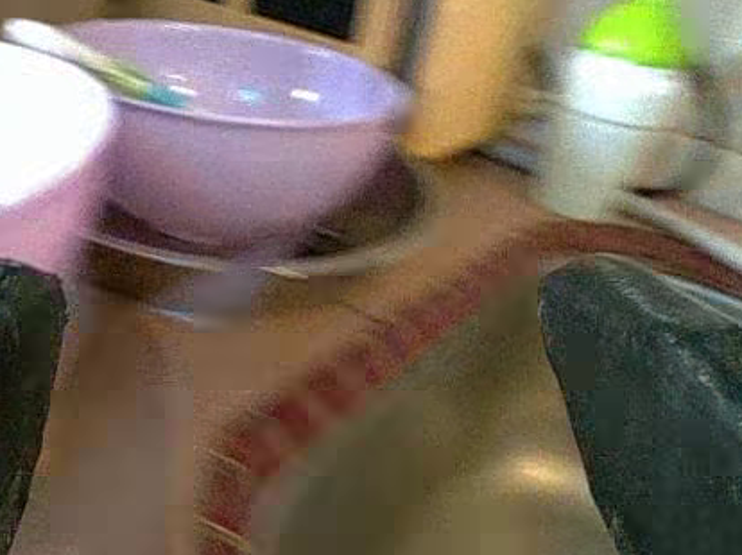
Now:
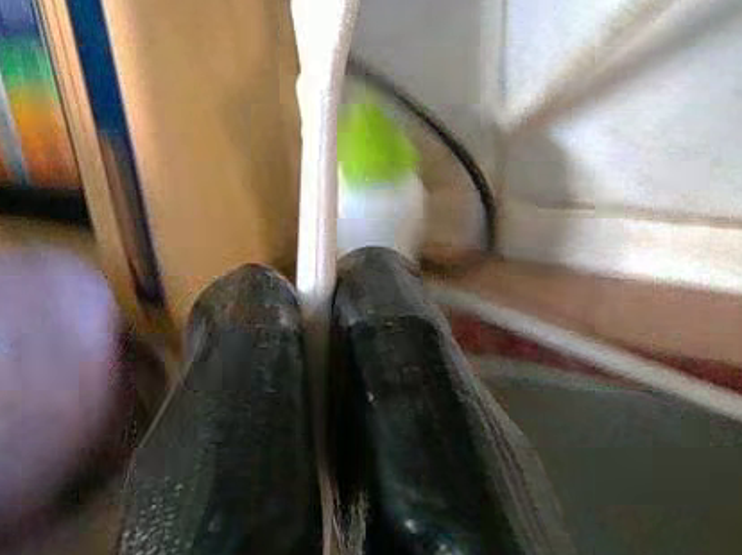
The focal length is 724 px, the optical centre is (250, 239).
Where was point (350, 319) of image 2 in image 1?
on the gripper
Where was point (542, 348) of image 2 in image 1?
[739, 272]
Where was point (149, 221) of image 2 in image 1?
[429, 31]
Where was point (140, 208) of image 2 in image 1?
[425, 16]
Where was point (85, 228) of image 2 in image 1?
[351, 26]
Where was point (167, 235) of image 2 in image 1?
[438, 51]
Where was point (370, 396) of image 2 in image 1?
on the gripper
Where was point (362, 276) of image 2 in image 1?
on the gripper
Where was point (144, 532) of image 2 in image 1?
on the gripper
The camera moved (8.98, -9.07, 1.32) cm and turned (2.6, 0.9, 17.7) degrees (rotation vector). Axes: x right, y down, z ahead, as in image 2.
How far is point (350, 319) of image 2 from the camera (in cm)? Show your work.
Same point in image 1: it moves with the camera, so can't triangulate
Estimated depth ≈ 7.5 cm
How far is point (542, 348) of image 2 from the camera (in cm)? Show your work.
Same point in image 1: (739, 272)
Lens distortion: small
Corrected for the turn = (739, 272) rotated by (-2.6, -0.9, -17.7) degrees = (714, 157)
Parallax in y = 157 - 348 = -191 px
Pixels from centre = 157 - 239 = -82 px
Depth = (focal length × move down - pixels from centre × move ahead) / parallax = (724 × (-9.07) - (-82) × 1.32) / (-191) = (-6566.68 - (-108.24)) / (-191) = -6458.44 / (-191) = 33.8 cm
